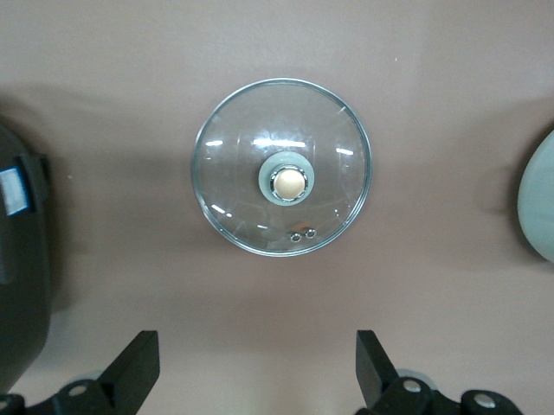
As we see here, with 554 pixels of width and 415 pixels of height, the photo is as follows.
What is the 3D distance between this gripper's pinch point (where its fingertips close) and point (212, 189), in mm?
310

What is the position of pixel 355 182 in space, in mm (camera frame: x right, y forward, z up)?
(105, 466, 39)

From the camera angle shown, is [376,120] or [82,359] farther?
[82,359]

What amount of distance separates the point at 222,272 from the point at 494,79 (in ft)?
1.493

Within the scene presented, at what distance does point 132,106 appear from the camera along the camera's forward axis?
0.409m

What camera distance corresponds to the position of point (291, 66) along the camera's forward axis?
412 mm

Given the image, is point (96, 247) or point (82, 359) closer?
point (96, 247)

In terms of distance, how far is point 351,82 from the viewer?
425mm

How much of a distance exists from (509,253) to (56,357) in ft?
2.357

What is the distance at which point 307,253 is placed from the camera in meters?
0.492

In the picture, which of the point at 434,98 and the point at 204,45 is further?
the point at 434,98

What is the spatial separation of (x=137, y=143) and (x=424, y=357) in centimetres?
56.5

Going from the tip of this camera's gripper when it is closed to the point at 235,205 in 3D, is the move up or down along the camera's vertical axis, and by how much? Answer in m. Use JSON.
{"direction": "up", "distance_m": 0.070}

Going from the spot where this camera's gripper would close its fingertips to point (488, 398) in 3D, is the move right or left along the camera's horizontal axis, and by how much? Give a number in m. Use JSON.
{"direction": "right", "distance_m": 0.070}

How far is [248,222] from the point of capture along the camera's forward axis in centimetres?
46.9

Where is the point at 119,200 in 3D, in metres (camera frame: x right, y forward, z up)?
(-0.212, 0.442, 0.015)

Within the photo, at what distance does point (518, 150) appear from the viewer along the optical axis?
0.474 m

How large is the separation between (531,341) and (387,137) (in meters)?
0.463

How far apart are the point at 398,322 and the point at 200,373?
0.331m

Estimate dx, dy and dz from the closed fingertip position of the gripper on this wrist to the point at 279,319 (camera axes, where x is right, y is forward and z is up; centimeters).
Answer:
(1.0, 35.6, -10.6)

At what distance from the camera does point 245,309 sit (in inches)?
20.06

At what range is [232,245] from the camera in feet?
1.566

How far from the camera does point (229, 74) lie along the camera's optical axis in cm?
40.9

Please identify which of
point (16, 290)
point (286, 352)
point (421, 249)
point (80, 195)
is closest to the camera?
point (16, 290)

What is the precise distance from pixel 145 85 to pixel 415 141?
35.6 centimetres

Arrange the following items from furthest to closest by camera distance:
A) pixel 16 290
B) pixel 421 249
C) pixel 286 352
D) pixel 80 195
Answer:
1. pixel 286 352
2. pixel 421 249
3. pixel 80 195
4. pixel 16 290

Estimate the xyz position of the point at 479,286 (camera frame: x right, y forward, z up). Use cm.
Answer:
(32.4, 53.8, -12.2)
